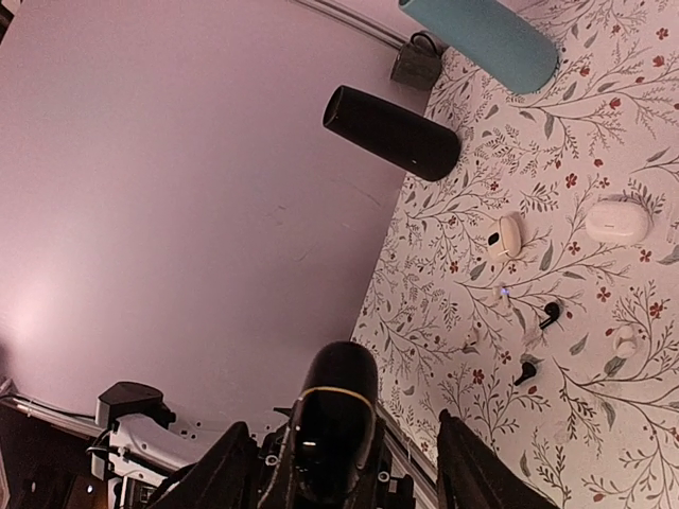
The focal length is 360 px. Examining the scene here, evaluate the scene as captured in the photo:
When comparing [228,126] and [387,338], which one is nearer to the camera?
[387,338]

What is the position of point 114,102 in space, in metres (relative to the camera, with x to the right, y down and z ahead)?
(-0.438, -0.290, 0.563)

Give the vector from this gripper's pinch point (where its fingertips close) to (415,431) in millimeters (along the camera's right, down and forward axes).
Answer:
(102, 196, 362)

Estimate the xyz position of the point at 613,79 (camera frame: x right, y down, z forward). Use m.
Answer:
(0.308, -0.196, 0.295)

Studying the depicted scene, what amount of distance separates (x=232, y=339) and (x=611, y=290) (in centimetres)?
66.5

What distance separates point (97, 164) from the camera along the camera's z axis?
571 mm

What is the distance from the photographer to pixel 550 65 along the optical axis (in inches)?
14.78

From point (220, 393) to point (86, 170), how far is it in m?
0.541

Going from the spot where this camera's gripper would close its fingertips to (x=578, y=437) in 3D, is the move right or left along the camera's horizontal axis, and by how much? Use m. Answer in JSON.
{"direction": "right", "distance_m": 0.212}

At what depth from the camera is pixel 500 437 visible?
0.328 metres

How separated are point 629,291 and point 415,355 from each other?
1.067 ft

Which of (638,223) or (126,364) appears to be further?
(126,364)

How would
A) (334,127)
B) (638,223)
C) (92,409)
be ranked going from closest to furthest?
(638,223) → (334,127) → (92,409)

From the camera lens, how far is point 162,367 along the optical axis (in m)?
0.670

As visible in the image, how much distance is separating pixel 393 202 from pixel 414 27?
1.278 ft

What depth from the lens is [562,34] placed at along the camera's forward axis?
376 mm

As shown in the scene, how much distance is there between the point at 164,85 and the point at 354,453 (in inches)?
28.26

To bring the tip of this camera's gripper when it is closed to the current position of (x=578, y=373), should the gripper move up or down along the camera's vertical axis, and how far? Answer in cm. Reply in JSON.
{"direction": "down", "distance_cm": 6.0}

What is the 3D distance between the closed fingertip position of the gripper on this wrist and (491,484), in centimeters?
4.6

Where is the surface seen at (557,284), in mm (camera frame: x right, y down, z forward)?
(223, 33, 327)

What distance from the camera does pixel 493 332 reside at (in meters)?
0.391

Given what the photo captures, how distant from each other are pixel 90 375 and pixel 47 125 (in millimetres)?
525

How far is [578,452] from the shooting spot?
9.48 inches

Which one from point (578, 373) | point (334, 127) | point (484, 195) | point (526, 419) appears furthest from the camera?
point (334, 127)

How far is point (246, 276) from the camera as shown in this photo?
0.704 m

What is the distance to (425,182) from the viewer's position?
628 millimetres

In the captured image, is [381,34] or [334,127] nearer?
[334,127]
